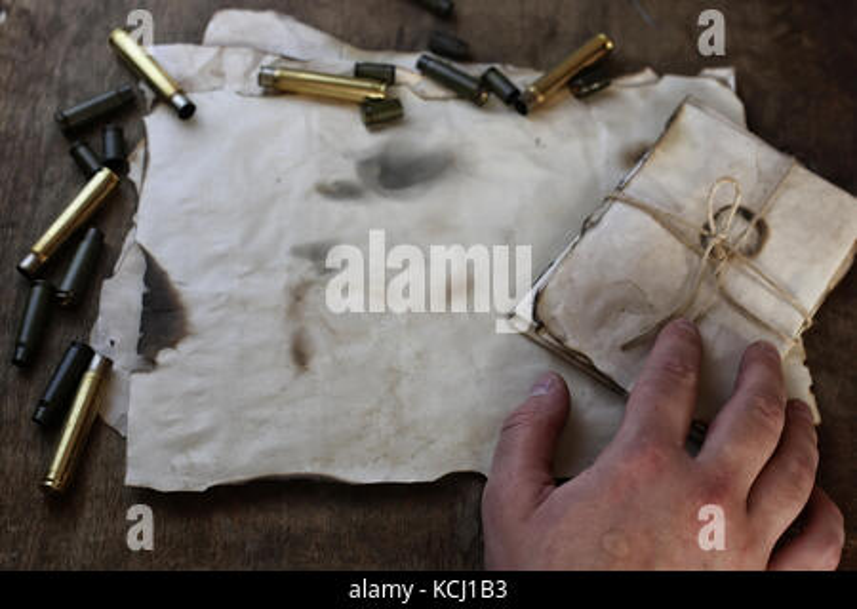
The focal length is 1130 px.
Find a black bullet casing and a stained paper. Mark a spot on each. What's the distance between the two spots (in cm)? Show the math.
Black bullet casing: pixel (63, 385), depth: about 47.4 cm
Stained paper: pixel (279, 246), depth: about 49.5 cm
Gap across the image: about 10.6 cm
Depth gap = 49.5 - 47.4 = 2.1 cm
Straight-line distance = sqrt(gap across the image^2 + depth gap^2) = sqrt(10.6^2 + 2.1^2) = 10.8 cm
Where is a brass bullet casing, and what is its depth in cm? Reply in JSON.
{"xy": [77, 425], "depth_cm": 46.9}
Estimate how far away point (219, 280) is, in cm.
48.9
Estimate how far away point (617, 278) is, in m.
0.474
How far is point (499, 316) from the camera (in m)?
0.488
